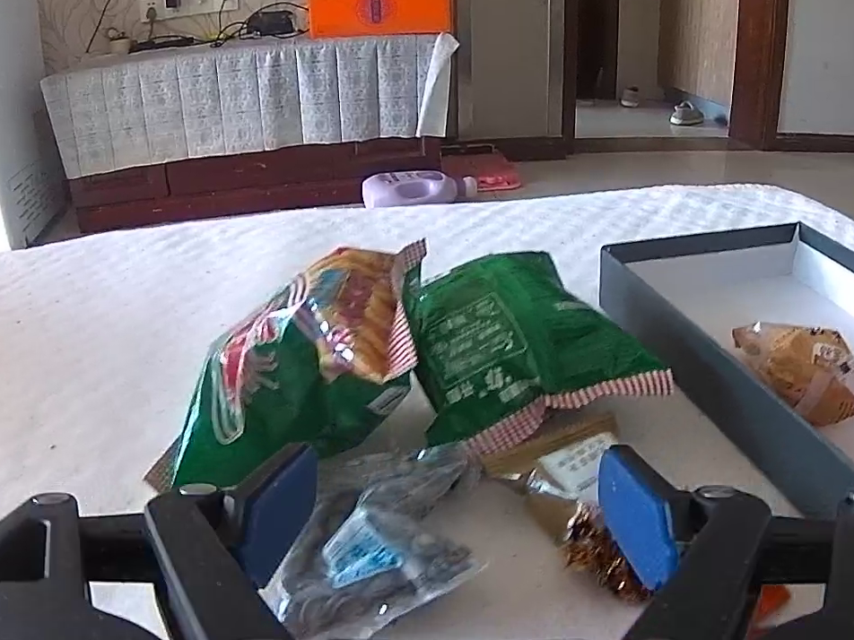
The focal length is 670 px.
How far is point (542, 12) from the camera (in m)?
2.199
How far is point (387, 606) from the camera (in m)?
0.204
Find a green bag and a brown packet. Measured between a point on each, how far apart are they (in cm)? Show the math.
Green bag: pixel (323, 359), depth ≈ 24.0 cm
Brown packet: pixel (547, 469), depth ≈ 25.1 cm
Offset across the image ≈ 9.4 cm
Depth offset = 25.1 - 24.0 = 1.1 cm
Straight-line distance = √(offset across the image² + depth offset²) = √(9.4² + 1.1²) = 9.5 cm
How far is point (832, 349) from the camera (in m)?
0.288
